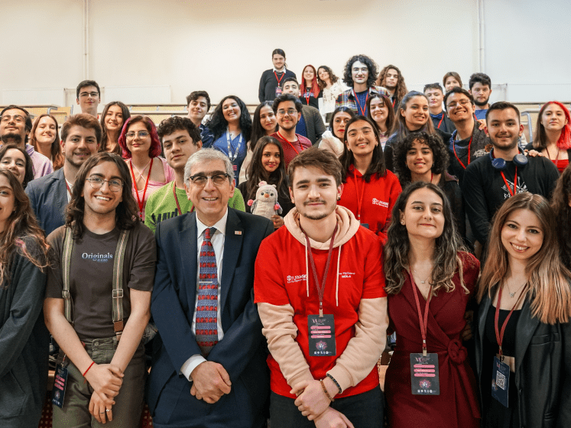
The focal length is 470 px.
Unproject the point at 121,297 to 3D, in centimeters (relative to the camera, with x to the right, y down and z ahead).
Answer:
(-73, 37, 208)

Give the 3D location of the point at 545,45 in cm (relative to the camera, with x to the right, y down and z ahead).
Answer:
(557, -362, 1041)

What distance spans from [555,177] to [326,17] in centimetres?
874

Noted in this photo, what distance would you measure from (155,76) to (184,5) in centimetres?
175

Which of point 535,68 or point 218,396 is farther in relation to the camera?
point 535,68

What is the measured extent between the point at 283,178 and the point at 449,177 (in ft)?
3.67

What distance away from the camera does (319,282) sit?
2.04 meters

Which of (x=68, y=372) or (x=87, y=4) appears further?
(x=87, y=4)

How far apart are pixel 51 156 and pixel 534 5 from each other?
10.5 m

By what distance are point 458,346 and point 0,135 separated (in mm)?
3597

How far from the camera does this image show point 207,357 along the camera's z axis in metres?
2.06

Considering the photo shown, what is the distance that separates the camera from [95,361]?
2.05 meters

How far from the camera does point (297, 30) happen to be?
10.7 meters

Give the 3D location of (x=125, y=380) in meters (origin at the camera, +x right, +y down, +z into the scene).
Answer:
(-0.70, 0.73, 2.06)

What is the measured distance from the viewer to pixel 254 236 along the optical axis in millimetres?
2219

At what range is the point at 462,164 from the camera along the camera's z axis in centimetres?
360

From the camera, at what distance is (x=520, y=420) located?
1912 mm

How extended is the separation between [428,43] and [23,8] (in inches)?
368

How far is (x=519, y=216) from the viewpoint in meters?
2.11

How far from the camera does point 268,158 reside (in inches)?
135

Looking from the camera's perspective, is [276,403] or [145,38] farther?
[145,38]
